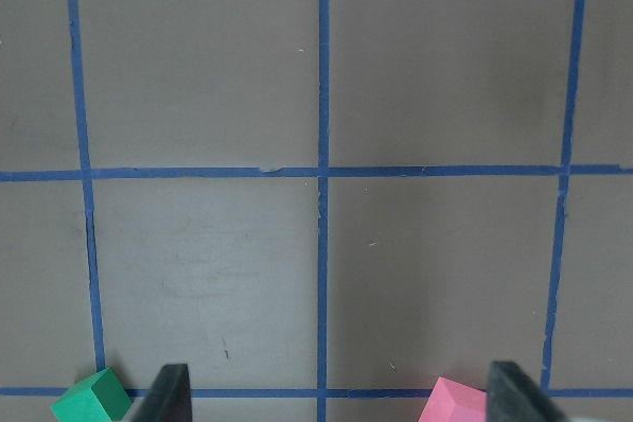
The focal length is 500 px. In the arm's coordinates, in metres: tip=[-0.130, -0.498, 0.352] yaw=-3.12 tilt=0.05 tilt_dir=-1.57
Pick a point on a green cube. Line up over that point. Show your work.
Green cube: pixel (97, 400)
Spot straight below the gripper: (321, 237)
Offset right in the picture ≈ -0.219 m
Offset up in the picture ≈ -0.150 m
Picture right, in the arm's axes = (cos(yaw), sin(yaw)) = (cos(-3.12), sin(-3.12)) = (-1.000, -0.022)
Picture up, in the arm's axes = (-sin(yaw), cos(yaw)) = (0.022, -1.000)
Move = offset right × picture right + offset up × picture up = -0.219 × (-1.000, -0.022) + (-0.150) × (0.022, -1.000) = (0.216, 0.155) m
New position = tip + move = (-0.130, -0.498) + (0.216, 0.155) = (0.086, -0.343) m
Distance to move = √(0.216² + 0.155²) = 0.266 m
Lined up to begin with (within 0.02 m)? 0.266 ≥ 0.02, so no
